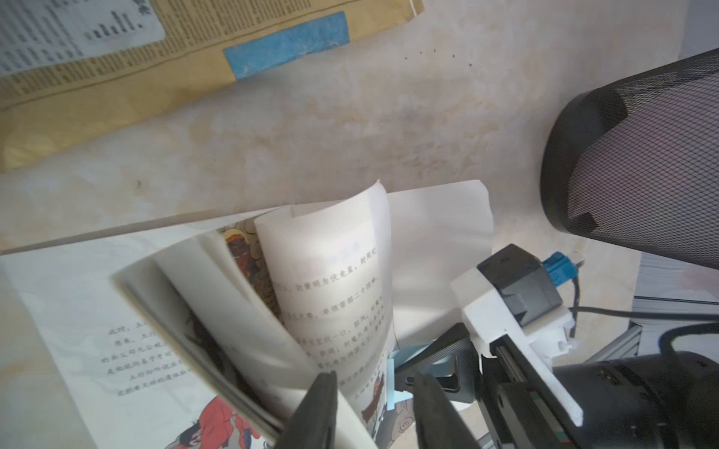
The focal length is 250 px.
### How much further along its pointing direction must the tool tip go to reach the level of the curled page near (331, 280) (millimeters)? Just the number.
54

### What's the remaining forward stroke to the light-blue sticky note near (405, 354) (millimeters)? Just the number.
88

### Give me the in-plane correction for aiming the gripper at the yellow booklet near (117, 97). (in millimeters) Just the number. Count right and up as positive.
(-141, 88)

### In gripper-forward terms, how far away is the yellow booklet near (117, 97) from the tips (millimeters)? Just the number.
98

### Would you say the curled page near (331, 280) is left or right of the gripper?
left

### side-to-side offset of the light-blue sticky note near (405, 354) from fingertips
(in millimeters) Just the number. Use signs: + is right.
35

